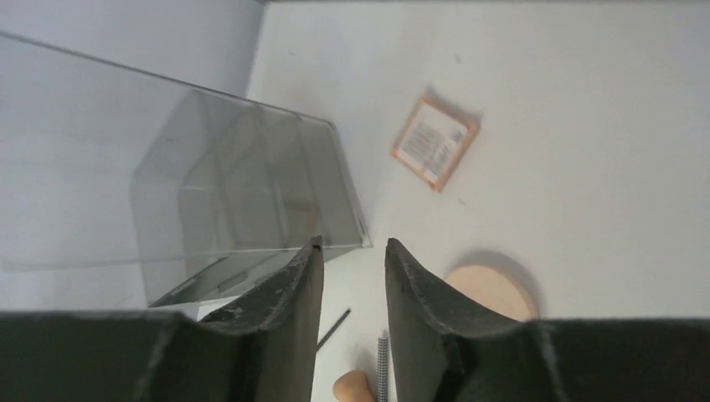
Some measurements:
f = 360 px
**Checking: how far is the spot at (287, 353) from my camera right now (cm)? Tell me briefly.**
The camera sees the spot at (287, 353) at a depth of 6.5 centimeters.

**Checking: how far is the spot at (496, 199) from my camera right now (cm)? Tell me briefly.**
The camera sees the spot at (496, 199) at a depth of 31.0 centimeters.

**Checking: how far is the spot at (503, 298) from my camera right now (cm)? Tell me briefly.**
The camera sees the spot at (503, 298) at a depth of 28.8 centimeters.

